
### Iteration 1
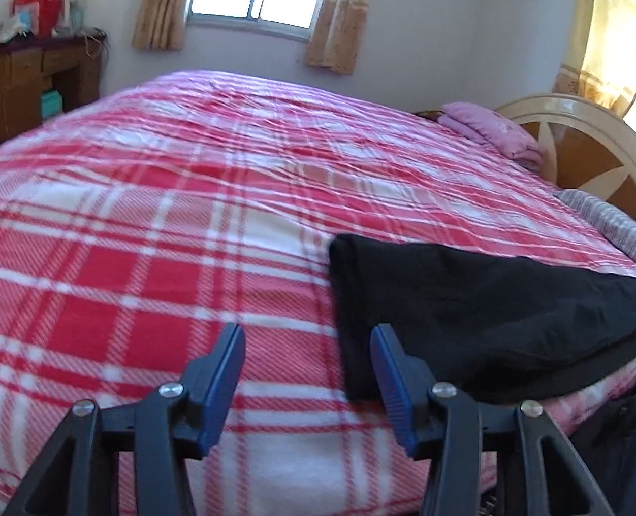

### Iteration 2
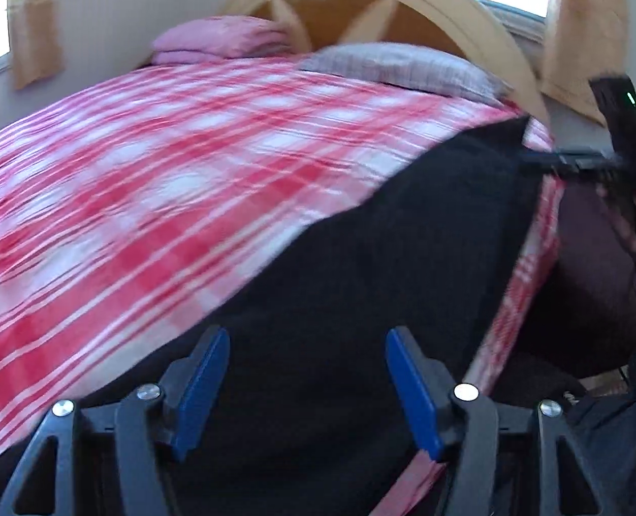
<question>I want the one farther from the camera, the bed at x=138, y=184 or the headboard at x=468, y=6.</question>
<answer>headboard</answer>
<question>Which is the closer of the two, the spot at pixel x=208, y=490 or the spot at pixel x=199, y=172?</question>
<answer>spot at pixel x=208, y=490</answer>
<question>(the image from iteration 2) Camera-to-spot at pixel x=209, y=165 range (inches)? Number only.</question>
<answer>13.3</answer>
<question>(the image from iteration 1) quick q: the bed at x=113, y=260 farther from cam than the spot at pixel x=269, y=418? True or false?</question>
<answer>true</answer>
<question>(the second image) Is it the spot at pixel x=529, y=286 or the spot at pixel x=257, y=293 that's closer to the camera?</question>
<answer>spot at pixel x=257, y=293</answer>
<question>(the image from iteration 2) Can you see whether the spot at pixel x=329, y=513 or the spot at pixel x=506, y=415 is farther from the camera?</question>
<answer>spot at pixel x=329, y=513</answer>
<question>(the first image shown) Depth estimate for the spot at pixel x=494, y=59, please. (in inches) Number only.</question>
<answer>71.8</answer>
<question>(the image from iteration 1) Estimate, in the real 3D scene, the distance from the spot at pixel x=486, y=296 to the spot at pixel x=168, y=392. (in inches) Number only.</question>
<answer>8.6</answer>
